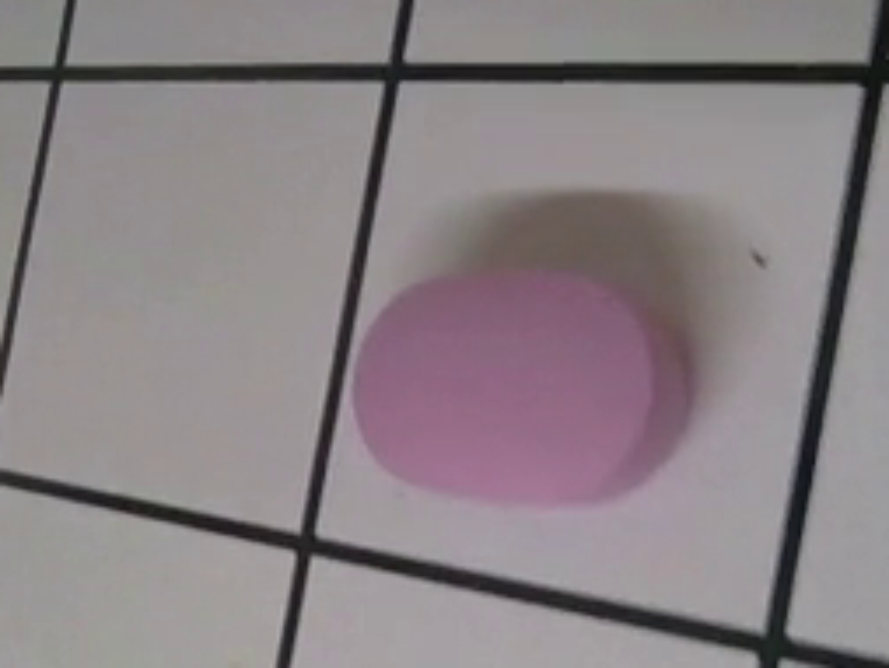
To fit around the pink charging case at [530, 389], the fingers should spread 0.04 m.
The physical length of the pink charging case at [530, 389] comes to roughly 0.06 m.
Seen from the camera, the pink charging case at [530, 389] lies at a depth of 0.24 m.
